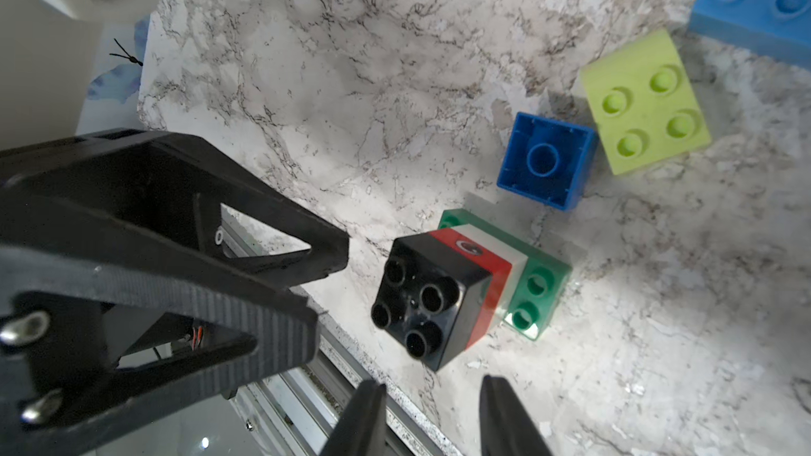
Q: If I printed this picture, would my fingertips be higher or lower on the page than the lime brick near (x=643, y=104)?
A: Lower
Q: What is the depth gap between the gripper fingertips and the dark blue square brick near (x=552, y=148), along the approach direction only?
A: 7.9cm
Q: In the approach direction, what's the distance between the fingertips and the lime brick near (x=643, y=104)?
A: 6.9cm
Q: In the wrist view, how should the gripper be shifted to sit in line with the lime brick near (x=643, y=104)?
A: Right by 8.0cm, up by 5.9cm
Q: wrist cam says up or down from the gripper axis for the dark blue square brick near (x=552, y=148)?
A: Up
